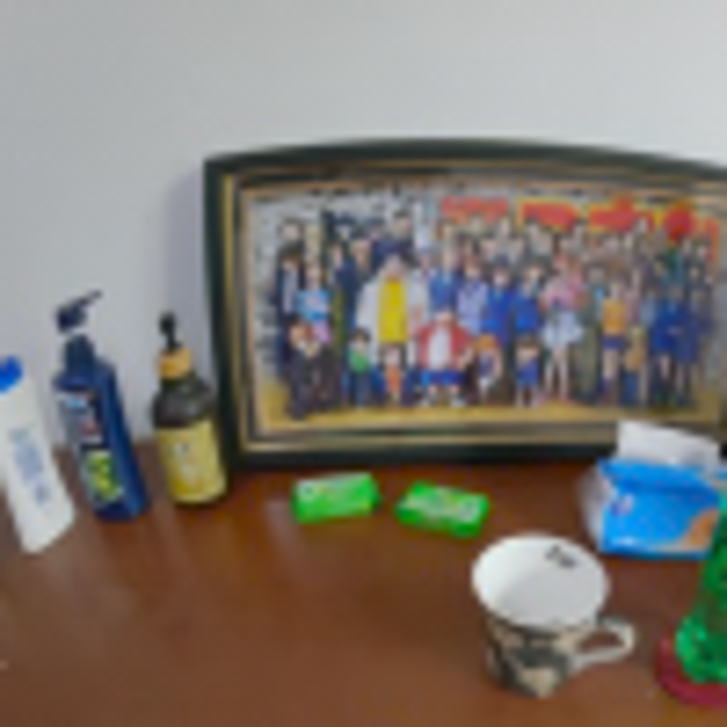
the spot at pixel (483, 134) ↔ the spot at pixel (396, 672) distance (centimeters) = 54.6
the spot at pixel (47, 388) distance from viewpoint (centimeters) = 80.1
camera range to the spot at pixel (687, 301) (centimeters) = 64.5
the spot at pixel (396, 672) vs the spot at pixel (359, 338) nearer = spot at pixel (396, 672)
depth to the spot at pixel (258, 527) (centimeters) = 63.7
range the spot at pixel (47, 388) to the spot at pixel (10, 461) (centimeters) = 22.8
viewer distance to the spot at pixel (10, 461) (centimeters) = 59.2
the spot at pixel (483, 134) depth (centimeters) = 66.5
